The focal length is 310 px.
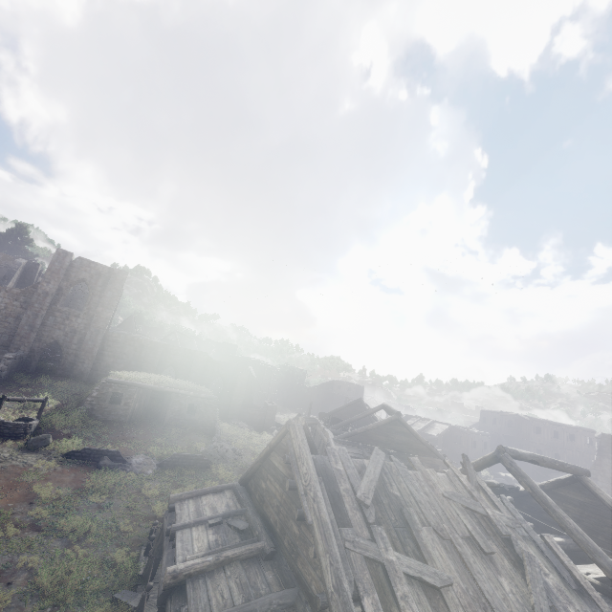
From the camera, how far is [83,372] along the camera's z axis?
27781 mm

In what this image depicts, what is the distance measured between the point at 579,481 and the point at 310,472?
13917 mm

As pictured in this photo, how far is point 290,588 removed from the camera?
6.65m

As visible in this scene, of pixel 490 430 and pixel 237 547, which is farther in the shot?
pixel 490 430

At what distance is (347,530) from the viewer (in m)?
6.96

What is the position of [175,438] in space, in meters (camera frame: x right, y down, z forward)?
(-9.46, 9.60, 22.19)

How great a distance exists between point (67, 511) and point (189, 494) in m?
5.91

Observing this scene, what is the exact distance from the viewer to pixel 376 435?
22.4 meters

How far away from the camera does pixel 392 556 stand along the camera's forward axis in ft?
22.0

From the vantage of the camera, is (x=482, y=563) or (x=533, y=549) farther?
(x=533, y=549)

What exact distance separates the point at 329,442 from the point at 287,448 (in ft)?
46.4

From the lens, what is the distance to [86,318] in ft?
93.7

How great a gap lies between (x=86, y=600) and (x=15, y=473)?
8337 millimetres

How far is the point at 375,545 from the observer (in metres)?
6.84

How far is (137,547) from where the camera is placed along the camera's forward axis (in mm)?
12242

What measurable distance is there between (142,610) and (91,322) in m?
25.6

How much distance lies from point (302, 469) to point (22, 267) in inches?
1608

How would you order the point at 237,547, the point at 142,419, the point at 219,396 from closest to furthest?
1. the point at 237,547
2. the point at 142,419
3. the point at 219,396

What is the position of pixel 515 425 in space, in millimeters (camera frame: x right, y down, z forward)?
(28895, 16389, 42125)

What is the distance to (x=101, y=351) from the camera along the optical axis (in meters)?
29.0

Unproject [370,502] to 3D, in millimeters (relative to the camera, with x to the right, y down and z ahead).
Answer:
(1622, 4939, 7691)

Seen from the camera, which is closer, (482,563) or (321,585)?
(321,585)

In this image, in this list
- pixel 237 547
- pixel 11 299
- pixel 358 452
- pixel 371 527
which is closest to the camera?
pixel 371 527
